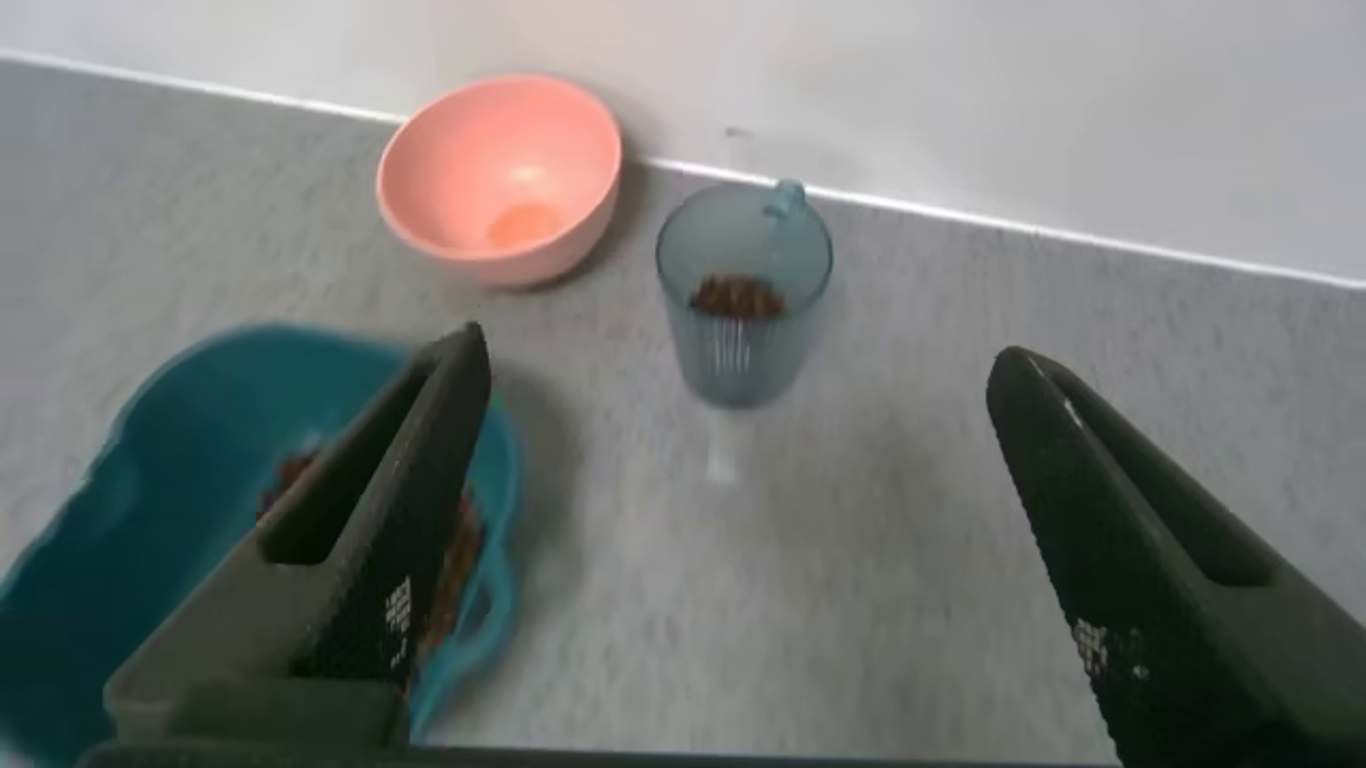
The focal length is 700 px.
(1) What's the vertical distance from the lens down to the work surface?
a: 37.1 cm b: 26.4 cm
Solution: a
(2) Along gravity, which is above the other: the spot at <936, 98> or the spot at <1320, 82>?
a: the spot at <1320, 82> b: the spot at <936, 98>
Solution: a
